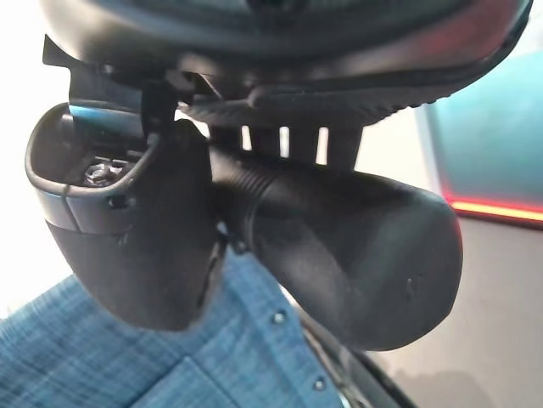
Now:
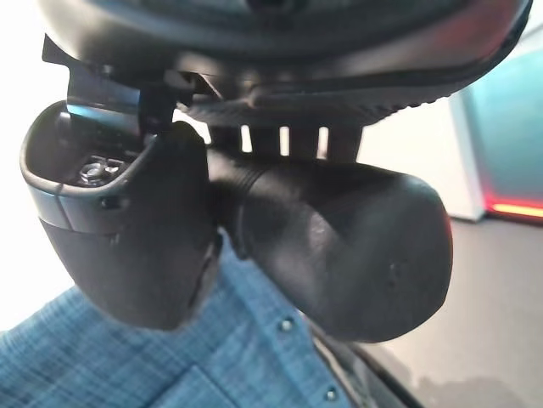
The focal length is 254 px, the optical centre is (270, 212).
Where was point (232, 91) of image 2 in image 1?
on the gripper
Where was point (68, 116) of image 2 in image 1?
on the gripper
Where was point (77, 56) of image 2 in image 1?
on the gripper
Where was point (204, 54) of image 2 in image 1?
on the gripper
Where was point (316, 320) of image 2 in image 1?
on the gripper
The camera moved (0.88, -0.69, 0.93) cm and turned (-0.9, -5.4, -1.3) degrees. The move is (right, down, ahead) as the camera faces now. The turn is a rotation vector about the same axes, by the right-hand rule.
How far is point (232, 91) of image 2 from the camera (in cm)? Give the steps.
Match in image 1: it moves with the camera, so can't triangulate
Depth ≈ 6.1 cm
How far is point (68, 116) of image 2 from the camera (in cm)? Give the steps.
Match in image 1: it moves with the camera, so can't triangulate
Depth ≈ 6.0 cm
